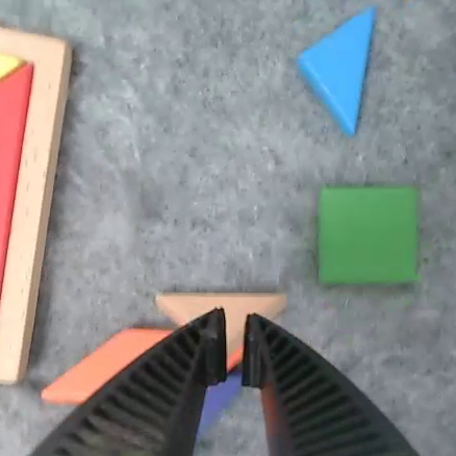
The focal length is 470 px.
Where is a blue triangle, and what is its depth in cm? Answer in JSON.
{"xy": [340, 62], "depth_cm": 17.0}
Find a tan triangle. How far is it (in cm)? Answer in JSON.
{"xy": [194, 305], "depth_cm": 17.5}
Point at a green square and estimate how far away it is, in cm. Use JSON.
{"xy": [369, 234], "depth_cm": 17.2}
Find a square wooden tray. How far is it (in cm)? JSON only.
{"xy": [43, 209], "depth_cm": 16.5}
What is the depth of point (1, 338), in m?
0.16
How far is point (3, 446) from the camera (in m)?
0.17
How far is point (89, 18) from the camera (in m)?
0.17
